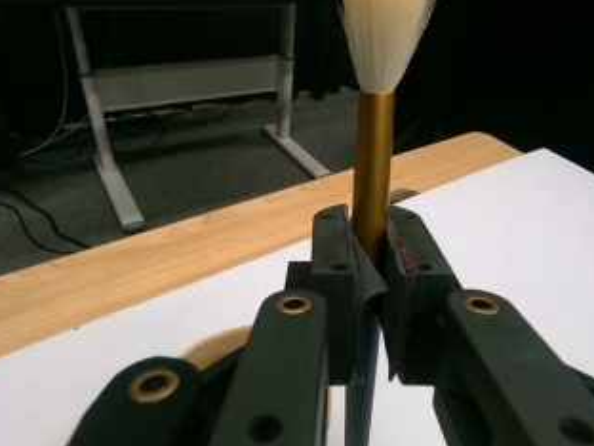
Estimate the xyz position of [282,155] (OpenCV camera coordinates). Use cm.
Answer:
(-6.0, -29.5, 181.4)

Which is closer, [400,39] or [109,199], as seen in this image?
[400,39]

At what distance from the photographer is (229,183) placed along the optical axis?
1.611 meters

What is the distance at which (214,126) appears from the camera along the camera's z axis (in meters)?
1.964

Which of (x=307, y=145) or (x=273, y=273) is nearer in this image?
(x=273, y=273)

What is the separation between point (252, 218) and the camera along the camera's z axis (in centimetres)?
43.0

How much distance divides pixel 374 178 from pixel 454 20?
1340mm

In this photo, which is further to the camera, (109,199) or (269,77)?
(269,77)

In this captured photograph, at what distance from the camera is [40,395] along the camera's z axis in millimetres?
256

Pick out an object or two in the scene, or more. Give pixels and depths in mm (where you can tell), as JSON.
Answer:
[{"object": "brush", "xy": [372, 147], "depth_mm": 91}, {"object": "small wooden cup", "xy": [216, 347]}]

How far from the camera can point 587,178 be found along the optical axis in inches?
19.91

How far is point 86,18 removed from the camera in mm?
1460

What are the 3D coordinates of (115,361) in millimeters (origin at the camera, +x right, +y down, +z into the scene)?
(-118, 90, 276)

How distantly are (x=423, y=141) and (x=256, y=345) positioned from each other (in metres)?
1.541

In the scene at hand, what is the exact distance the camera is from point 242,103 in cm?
217.2

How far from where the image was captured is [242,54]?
5.975 ft

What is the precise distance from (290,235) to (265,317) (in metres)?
0.344

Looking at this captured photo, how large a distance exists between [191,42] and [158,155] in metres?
0.470
